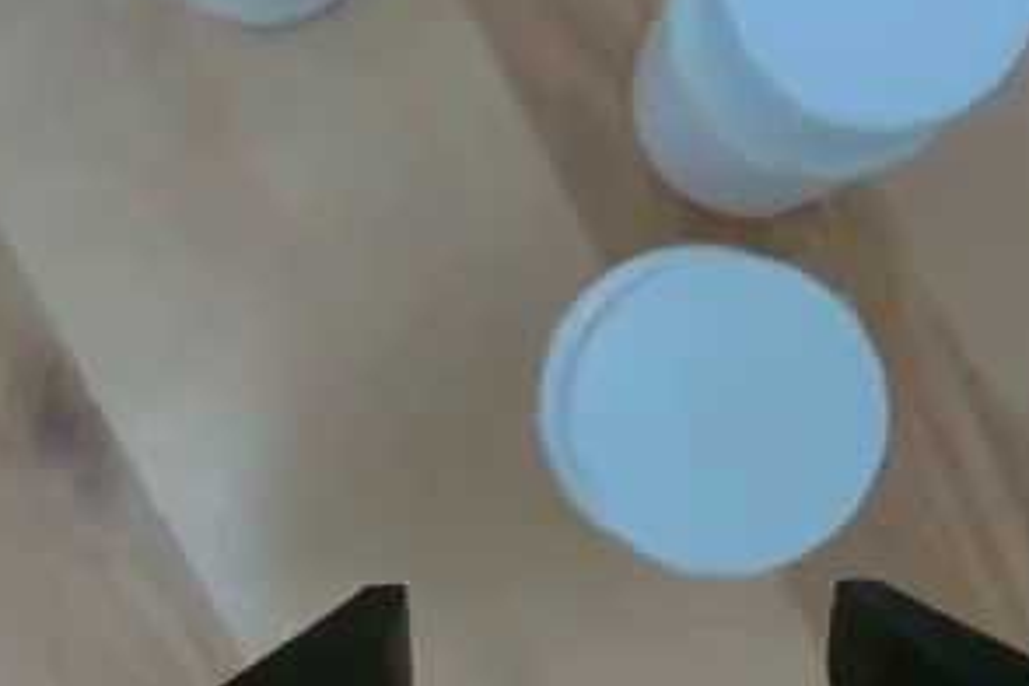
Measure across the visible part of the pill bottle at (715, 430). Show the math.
Physical size ≈ 3.6 cm
Endpoints: (715, 246), (715, 575)
Size in the image = 575 - 246 = 329 px
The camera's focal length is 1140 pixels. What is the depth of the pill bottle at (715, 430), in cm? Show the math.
Depth = focal length × physical size / size in the image = 1140 × 3.6 / 329 = 12.5 cm
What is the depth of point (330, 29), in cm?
18.8
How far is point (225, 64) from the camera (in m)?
0.188
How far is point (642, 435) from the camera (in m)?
0.123
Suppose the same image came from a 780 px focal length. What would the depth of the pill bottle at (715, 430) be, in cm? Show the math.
Depth = focal length × physical size / size in the image = 780 × 3.6 / 329 = 8.5 cm
